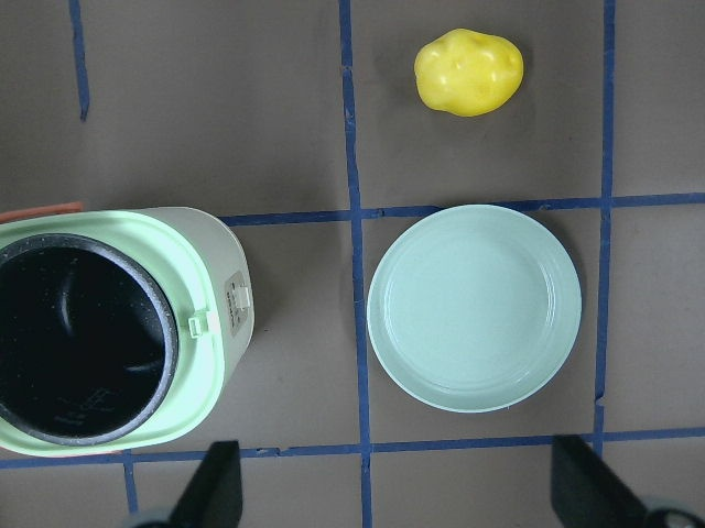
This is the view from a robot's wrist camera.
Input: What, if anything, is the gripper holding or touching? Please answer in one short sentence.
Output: The gripper does not appear to be holding or touching anything.
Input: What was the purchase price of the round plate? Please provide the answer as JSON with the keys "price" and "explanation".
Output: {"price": null, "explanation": "The purchase price of the plate cannot be determined from the photo."}
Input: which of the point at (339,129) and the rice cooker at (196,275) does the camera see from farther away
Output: the point at (339,129)
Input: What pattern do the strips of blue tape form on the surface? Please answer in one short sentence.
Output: The strips of blue tape form a grid of roughly rectangular sections.
